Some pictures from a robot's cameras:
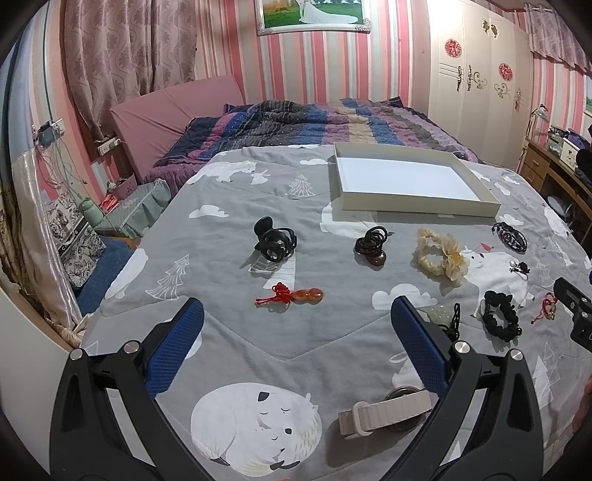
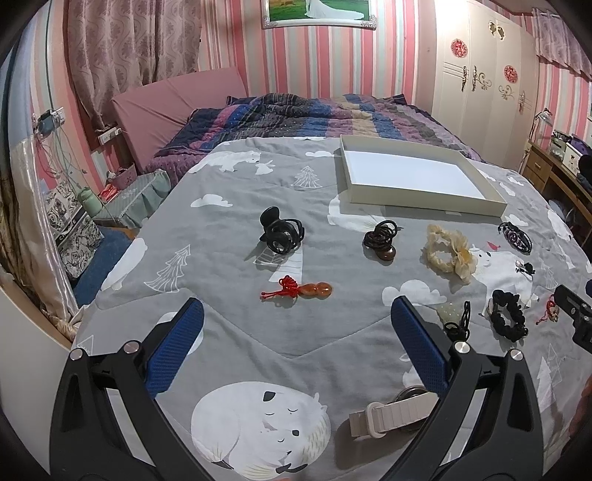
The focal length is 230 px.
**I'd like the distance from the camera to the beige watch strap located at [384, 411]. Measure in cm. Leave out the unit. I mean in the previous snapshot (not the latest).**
11.8

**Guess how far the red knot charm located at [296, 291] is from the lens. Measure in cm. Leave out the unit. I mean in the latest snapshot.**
22.8

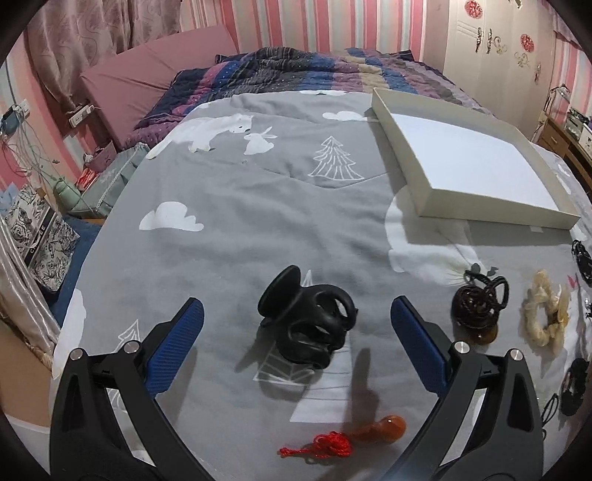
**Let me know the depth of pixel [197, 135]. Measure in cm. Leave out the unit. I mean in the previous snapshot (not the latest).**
136.5

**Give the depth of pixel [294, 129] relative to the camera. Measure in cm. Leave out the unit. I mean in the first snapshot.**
145.1

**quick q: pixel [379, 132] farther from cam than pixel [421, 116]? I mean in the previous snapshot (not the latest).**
no

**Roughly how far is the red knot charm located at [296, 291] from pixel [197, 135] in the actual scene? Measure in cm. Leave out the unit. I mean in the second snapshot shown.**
151.9

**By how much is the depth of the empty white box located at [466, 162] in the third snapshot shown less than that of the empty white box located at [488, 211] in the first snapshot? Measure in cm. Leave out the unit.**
9.4

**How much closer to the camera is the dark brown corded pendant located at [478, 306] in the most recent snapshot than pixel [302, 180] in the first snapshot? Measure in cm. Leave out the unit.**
32.9

